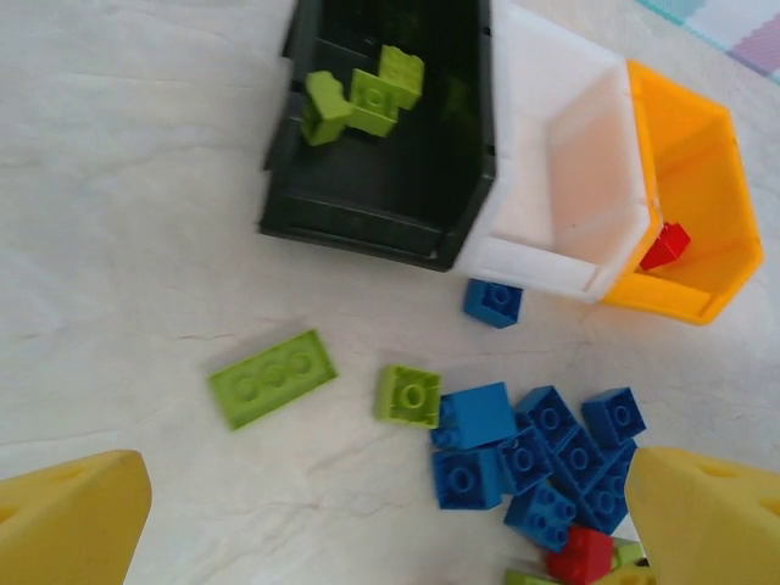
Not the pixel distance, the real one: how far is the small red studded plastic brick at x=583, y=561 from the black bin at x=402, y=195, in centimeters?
I get 25.5 centimeters.
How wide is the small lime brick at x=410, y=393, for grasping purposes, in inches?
It's about 1.4 inches across.
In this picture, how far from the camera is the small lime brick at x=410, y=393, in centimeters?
About 28.1 centimeters from the camera.
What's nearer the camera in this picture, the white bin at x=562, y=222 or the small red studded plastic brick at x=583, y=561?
The small red studded plastic brick is closer.
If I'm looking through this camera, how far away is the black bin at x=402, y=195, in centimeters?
Close to 33.2 centimeters.
